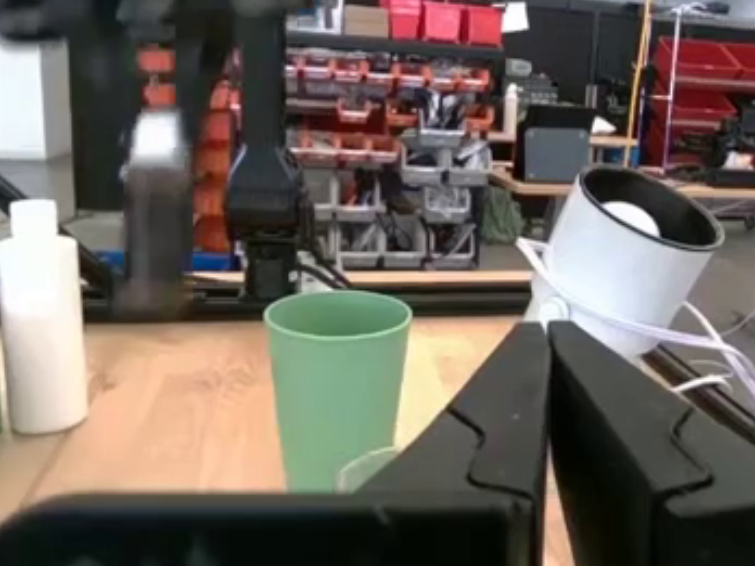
measured depth of the green cup seen at 348,374 ... 15 inches
the green cup seen at 348,374 maximum length ... 4 inches
estimated width of the green cup seen at 348,374 ... 3 inches
